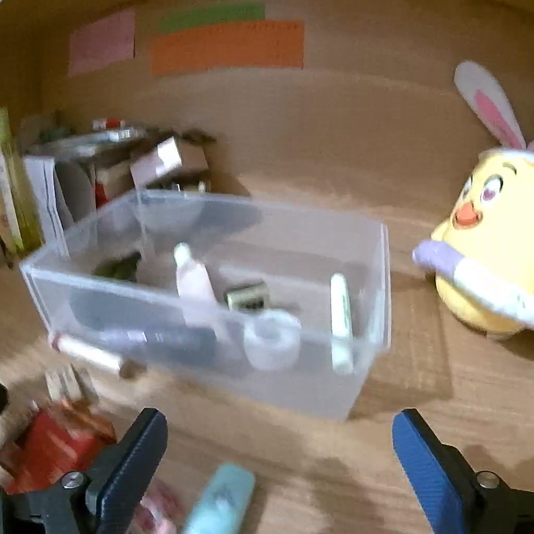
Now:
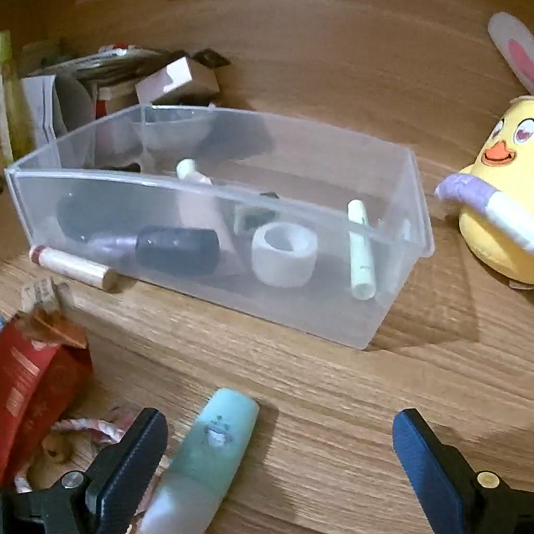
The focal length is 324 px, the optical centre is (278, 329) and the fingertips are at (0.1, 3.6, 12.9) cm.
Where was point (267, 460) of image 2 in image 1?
[264, 517]
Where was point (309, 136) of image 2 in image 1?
[292, 216]
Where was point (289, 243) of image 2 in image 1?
[276, 335]
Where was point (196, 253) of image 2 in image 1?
[197, 347]
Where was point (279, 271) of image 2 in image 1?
[269, 360]
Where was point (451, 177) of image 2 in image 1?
[424, 244]
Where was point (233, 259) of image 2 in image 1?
[229, 348]
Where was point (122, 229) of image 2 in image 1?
[132, 323]
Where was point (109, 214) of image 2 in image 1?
[119, 308]
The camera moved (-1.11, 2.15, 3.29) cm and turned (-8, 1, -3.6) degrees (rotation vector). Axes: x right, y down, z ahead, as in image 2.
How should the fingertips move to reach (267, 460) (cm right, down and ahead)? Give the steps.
Same point in image 1: (264, 517)
Lens distortion: too large to triangulate
Estimated depth ~ 12.9 cm
Right of the camera ~ -0.5 cm
Down from the camera ~ 5.5 cm
From the fingertips = (right, down, depth) - fingertips = (-0.5, 5.5, 12.9) - (0.1, 3.6, 12.9) = (-0.6, 1.9, 0.0) cm
Between the fingers? no
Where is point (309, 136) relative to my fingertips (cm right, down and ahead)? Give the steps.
Same point in image 1: (292, 216)
Lens distortion: too large to triangulate
Estimated depth ~ 22.9 cm
Right of the camera ~ 2.5 cm
Down from the camera ~ -15.7 cm
From the fingertips = (right, down, depth) - fingertips = (2.5, -15.7, 22.9) - (0.1, 3.6, 12.9) = (2.4, -19.3, 10.0) cm
Between the fingers? no
